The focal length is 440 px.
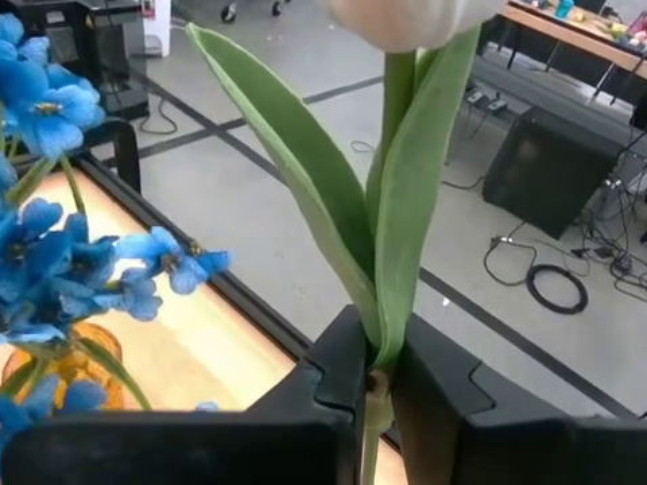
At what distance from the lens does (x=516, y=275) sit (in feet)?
6.390

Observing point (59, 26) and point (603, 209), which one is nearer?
point (59, 26)

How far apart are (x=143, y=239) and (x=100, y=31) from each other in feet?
6.890

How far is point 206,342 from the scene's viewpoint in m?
0.426

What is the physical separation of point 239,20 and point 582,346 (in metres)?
3.277

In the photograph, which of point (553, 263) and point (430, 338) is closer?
point (430, 338)

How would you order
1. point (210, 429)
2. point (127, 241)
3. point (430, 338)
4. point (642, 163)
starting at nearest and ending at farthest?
point (210, 429) < point (430, 338) < point (127, 241) < point (642, 163)

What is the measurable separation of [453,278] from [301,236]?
0.673 m

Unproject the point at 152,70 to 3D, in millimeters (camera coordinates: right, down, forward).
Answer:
(-1005, -1016, 2600)

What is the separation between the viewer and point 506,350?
5.290ft

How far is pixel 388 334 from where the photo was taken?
0.276 ft

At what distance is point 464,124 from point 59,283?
2907mm

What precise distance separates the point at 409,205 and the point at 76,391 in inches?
6.39

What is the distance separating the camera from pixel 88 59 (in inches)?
74.23

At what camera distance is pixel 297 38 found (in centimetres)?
345.1

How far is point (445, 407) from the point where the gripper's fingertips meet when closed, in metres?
0.045

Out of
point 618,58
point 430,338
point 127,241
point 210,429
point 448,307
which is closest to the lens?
point 210,429

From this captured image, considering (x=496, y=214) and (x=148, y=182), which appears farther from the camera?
(x=496, y=214)

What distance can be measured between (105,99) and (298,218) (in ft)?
3.564

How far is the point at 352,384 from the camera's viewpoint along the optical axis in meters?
0.065

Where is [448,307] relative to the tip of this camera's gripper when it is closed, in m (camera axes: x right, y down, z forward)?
(0.484, 0.242, 1.610)

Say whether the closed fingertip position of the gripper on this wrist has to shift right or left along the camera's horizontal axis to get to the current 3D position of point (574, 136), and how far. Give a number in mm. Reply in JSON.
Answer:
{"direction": "right", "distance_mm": 1156}

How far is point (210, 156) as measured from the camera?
2.096 m

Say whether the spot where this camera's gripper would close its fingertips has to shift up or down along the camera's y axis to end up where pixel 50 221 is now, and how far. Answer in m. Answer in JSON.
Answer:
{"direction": "up", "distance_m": 0.026}

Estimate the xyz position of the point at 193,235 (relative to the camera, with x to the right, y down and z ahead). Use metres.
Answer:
(-0.502, -0.028, 1.705)

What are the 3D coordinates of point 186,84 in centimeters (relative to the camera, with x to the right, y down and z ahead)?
(-79.7, -92.5, 256.8)

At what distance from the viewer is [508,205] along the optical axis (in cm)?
229.6
